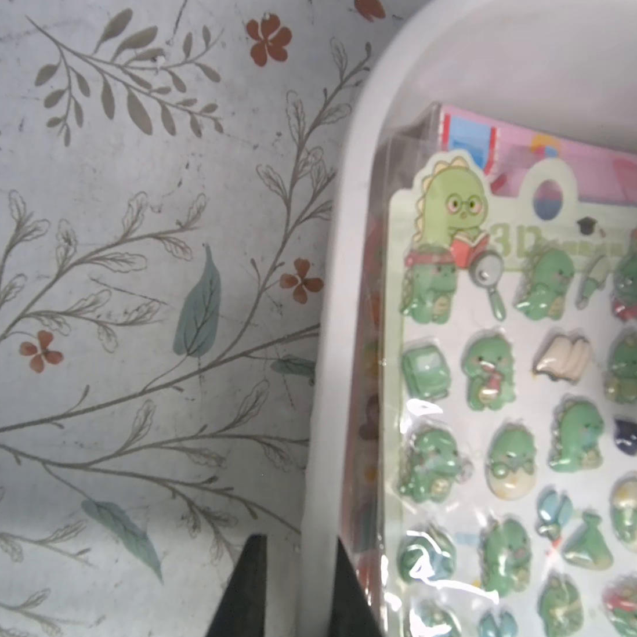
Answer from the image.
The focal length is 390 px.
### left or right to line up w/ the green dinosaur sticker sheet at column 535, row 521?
right

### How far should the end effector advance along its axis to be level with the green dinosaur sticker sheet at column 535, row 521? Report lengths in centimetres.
1.0cm

